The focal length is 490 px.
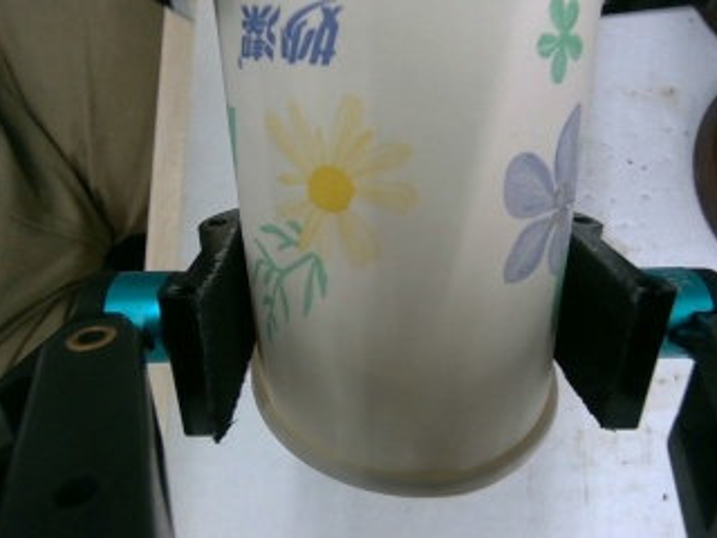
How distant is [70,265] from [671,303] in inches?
12.39

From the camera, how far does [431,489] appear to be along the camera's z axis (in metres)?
0.087

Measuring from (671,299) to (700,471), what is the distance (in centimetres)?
2.5

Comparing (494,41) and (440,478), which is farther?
(440,478)

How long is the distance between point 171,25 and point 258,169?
16.9 centimetres

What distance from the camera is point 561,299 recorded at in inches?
3.64

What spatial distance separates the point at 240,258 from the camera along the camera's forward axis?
9.4 cm

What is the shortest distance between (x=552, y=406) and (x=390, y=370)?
40mm

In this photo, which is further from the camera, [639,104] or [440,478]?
[639,104]

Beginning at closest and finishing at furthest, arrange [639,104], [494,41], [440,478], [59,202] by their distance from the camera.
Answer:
[494,41] < [440,478] < [639,104] < [59,202]

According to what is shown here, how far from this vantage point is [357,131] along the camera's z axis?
0.068 meters

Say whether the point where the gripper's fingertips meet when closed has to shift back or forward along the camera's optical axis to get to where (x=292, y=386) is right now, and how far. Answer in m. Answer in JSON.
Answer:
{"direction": "back", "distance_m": 0.023}

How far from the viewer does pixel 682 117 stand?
0.216 meters

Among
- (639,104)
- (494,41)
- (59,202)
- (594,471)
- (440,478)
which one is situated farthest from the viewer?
(59,202)

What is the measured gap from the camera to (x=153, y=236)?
7.62 inches

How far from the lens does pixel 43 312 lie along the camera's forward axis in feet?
0.951

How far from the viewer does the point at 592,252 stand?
89 mm

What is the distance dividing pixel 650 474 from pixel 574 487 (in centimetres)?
3.2

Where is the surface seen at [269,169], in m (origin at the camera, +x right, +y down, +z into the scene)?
(-0.014, -0.016, 0.076)

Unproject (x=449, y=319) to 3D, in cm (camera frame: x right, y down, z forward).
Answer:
(1.4, 0.8, 7.6)

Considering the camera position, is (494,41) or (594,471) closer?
(494,41)

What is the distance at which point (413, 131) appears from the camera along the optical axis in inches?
2.62

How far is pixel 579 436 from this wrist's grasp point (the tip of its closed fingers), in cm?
13.1

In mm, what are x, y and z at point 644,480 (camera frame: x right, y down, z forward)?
(115, 85, 196)

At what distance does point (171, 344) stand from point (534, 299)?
6.0 centimetres

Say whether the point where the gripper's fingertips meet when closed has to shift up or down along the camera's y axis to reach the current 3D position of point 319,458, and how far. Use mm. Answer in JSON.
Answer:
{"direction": "down", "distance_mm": 29}

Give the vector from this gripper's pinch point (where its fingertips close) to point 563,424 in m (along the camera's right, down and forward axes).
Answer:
(0.075, 0.056, 0.084)
